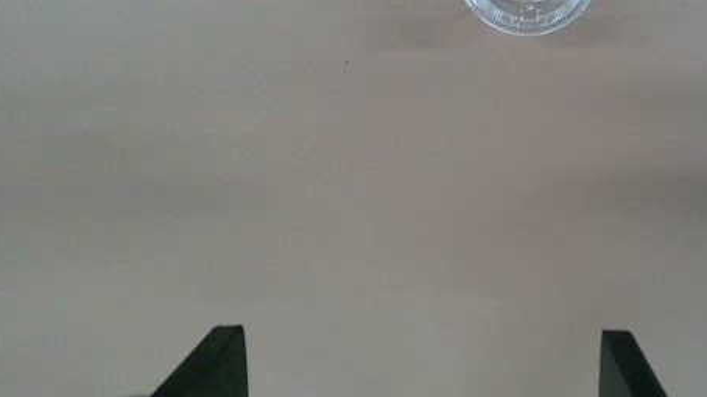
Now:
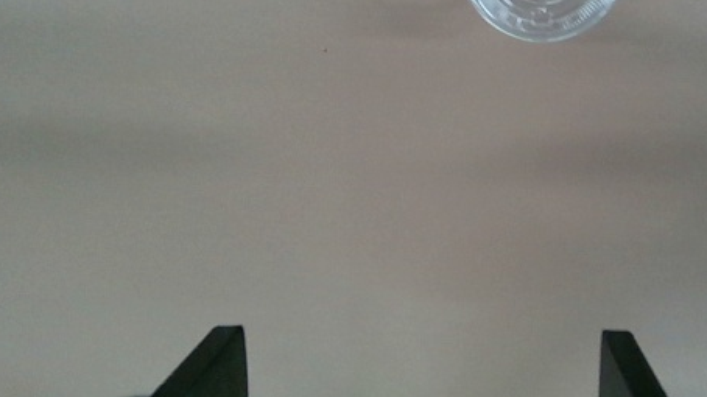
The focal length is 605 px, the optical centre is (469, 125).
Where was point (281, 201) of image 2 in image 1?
[309, 204]
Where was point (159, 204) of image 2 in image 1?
[200, 209]
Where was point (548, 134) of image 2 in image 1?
[553, 134]
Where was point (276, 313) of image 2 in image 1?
[306, 312]
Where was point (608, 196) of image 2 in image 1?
[612, 192]
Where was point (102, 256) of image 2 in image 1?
[149, 259]
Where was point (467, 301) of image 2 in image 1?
[485, 297]
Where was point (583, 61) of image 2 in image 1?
[580, 64]
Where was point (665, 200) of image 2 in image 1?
[668, 194]
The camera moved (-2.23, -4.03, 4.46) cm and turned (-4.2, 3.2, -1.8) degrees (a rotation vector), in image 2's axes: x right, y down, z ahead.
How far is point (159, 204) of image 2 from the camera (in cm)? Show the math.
Match in image 1: (200, 209)
Lens distortion: small
With the camera's turn undone = (200, 209) rotated by (4.2, -3.2, 1.8) degrees = (159, 157)
Parallax in y = 157 - 204 = -47 px
Pixels from centre = 157 - 125 = 32 px
Depth = (focal length * move down - pixels from centre * move ahead) / parallax = (605 * (-4.03) - 32 * 4.46) / (-47) = (-2438.15 - 142.72) / (-47) = -2580.87 / (-47) = 54.9 cm
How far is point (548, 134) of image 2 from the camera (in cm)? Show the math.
Match in image 1: (553, 134)
Lens distortion: small
With the camera's turn undone = (553, 134) rotated by (4.2, -3.2, 1.8) degrees = (519, 92)
Parallax in y = 92 - 134 = -42 px
Pixels from centre = 92 - 125 = -33 px
Depth = (focal length * move down - pixels from centre * move ahead) / parallax = (605 * (-4.03) - (-33) * 4.46) / (-42) = (-2438.15 - (-147.18)) / (-42) = -2290.97 / (-42) = 54.5 cm
